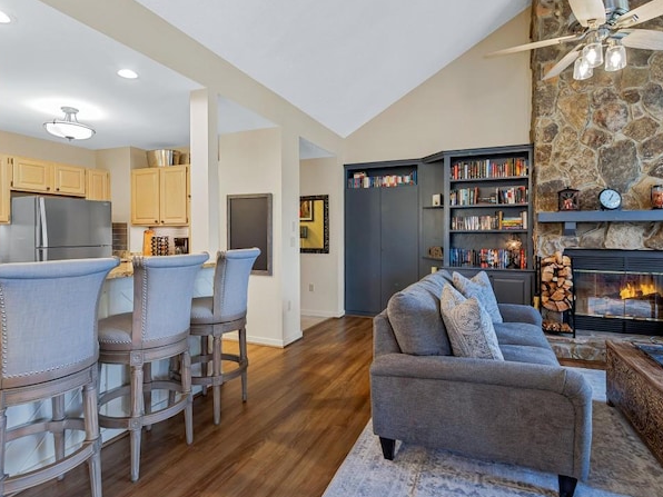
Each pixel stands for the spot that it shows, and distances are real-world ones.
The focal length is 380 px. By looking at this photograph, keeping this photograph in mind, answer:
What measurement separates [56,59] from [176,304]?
1.96 metres

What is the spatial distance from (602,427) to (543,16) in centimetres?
439

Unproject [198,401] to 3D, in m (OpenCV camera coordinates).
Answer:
(-1.02, 1.17, 2.93)

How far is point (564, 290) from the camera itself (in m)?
4.24

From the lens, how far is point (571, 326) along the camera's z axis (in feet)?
14.0

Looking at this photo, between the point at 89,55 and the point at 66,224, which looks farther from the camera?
the point at 66,224

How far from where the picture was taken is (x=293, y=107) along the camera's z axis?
14.3 ft

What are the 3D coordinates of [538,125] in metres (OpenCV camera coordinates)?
(2.45, -1.46, 4.55)

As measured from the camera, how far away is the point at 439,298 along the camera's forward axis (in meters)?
2.46

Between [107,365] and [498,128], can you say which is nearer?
[107,365]

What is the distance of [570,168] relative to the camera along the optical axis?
4.42 m

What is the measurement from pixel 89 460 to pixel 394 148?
16.3 feet

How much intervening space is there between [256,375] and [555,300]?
130 inches

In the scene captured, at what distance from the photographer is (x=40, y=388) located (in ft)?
4.98

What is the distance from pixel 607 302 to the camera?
432 centimetres

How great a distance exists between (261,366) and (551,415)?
2.55 metres

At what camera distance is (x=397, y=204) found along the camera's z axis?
562 cm

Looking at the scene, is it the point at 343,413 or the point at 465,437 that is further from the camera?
the point at 343,413

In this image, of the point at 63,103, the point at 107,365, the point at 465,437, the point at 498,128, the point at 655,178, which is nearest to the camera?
the point at 465,437

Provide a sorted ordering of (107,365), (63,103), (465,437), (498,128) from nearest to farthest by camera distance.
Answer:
(465,437), (107,365), (63,103), (498,128)

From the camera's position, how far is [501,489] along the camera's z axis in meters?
1.86

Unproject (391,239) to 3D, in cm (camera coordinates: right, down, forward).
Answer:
(88, -13, 568)

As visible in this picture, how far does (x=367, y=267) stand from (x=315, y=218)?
1.10m
